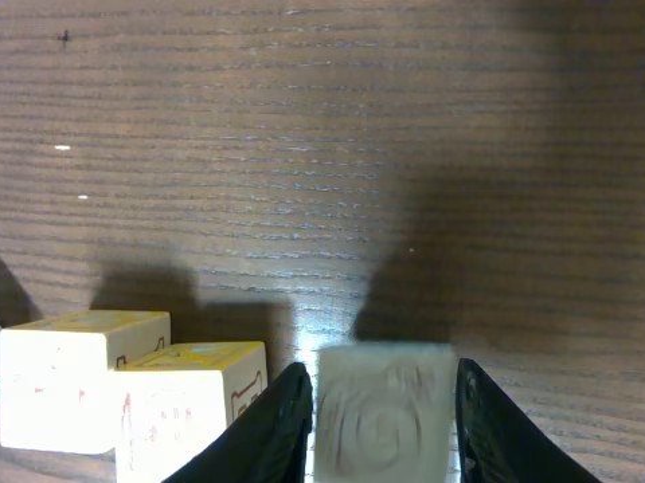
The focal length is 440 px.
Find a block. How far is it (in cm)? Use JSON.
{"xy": [63, 350], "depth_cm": 10.9}
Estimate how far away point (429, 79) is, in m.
0.124
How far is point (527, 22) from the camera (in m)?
0.121
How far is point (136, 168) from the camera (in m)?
0.136
